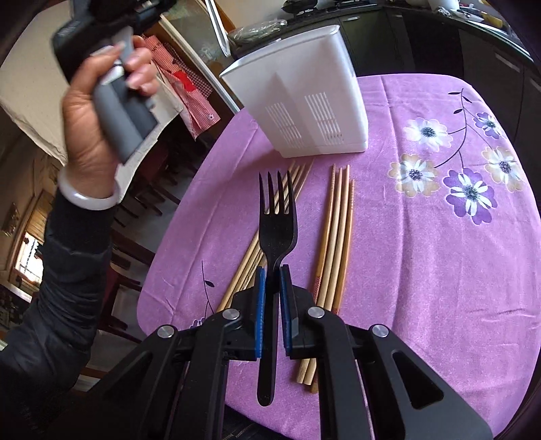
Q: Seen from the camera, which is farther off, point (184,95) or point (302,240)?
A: Point (184,95)
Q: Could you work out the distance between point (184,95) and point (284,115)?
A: 113.1 cm
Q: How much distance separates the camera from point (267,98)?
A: 21.1 cm
